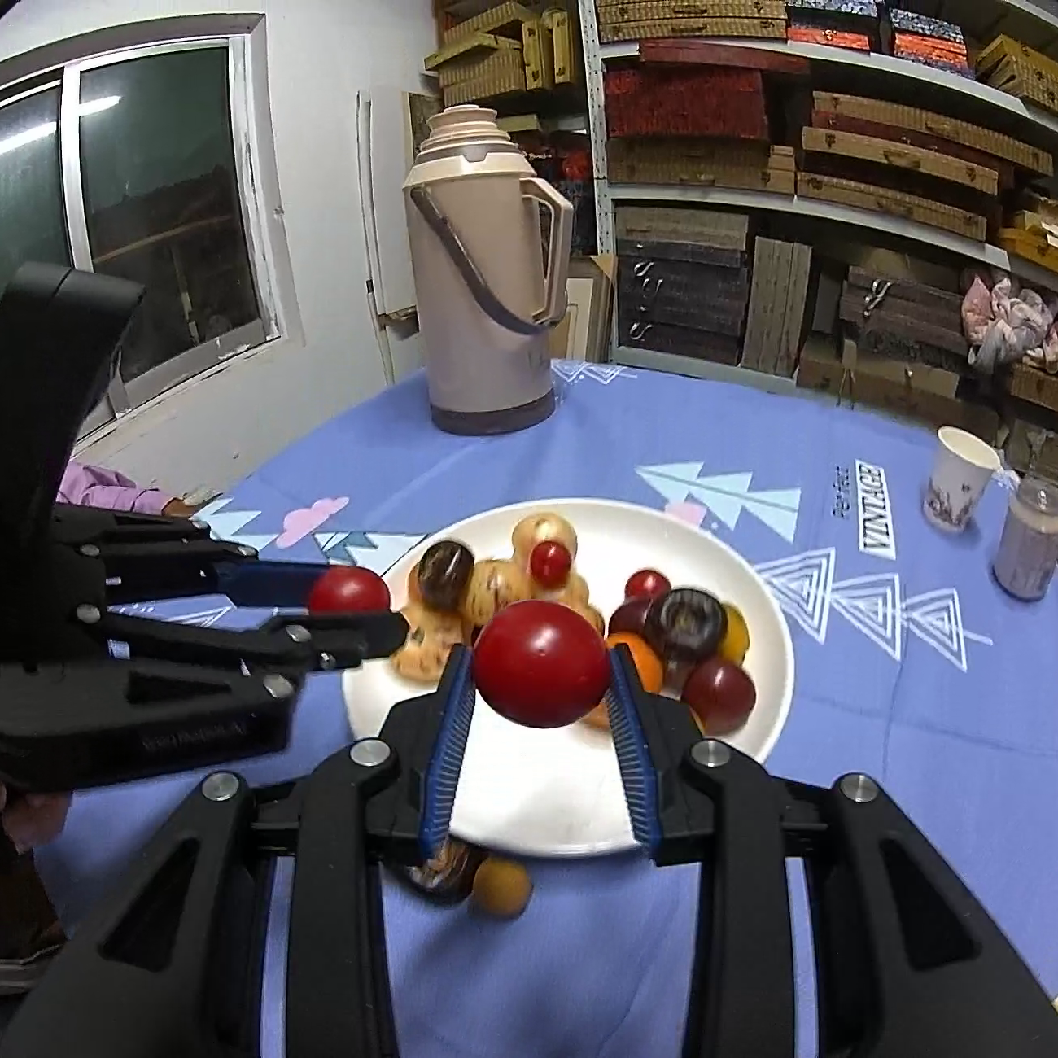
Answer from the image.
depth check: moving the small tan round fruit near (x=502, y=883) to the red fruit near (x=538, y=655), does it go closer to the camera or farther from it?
closer
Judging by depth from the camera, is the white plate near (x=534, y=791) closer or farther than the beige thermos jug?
closer
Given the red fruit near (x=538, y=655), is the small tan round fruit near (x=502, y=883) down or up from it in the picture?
down
